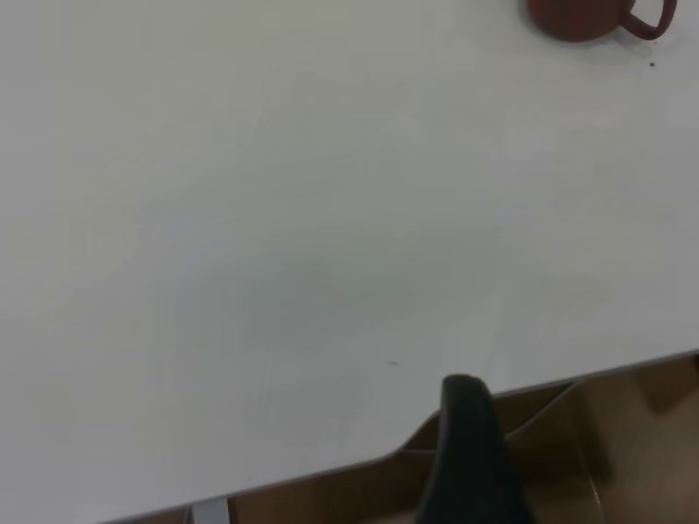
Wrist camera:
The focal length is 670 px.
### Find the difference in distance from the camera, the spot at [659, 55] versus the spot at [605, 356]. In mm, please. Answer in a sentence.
The spot at [659, 55] sits 108 mm further back.

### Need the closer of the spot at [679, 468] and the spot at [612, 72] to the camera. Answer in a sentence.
Pretty sure it's the spot at [612, 72].

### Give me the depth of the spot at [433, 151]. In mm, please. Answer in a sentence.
It's about 544 mm away.

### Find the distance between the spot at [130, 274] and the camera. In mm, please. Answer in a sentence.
The spot at [130, 274] sits about 507 mm away.

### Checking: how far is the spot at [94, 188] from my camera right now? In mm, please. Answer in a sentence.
Its depth is about 539 mm.

